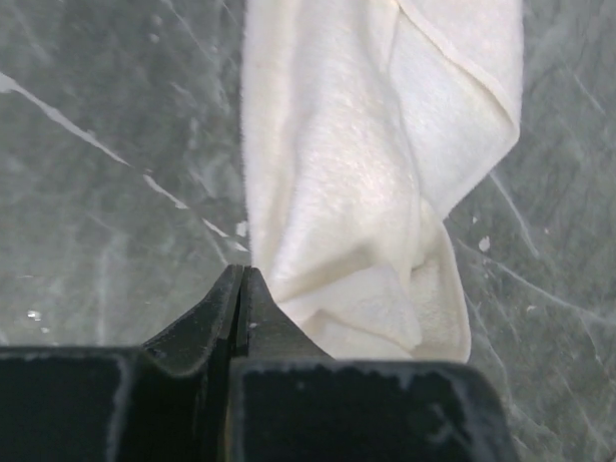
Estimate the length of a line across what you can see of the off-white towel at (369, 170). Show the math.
Real span ≈ 14.1 cm
Endpoints: (245, 170), (488, 170)
Apparent span = 488 - 245 = 243 px
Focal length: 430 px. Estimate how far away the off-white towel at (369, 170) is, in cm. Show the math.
Depth = focal length * real span / apparent span = 430 * 14.1 / 243 = 25.0 cm
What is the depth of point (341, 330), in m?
0.202
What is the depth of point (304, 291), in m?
0.208
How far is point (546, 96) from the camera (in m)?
0.253
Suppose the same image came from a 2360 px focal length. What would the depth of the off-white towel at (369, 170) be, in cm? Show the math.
Depth = focal length * real span / apparent span = 2360 * 14.1 / 243 = 136.9 cm
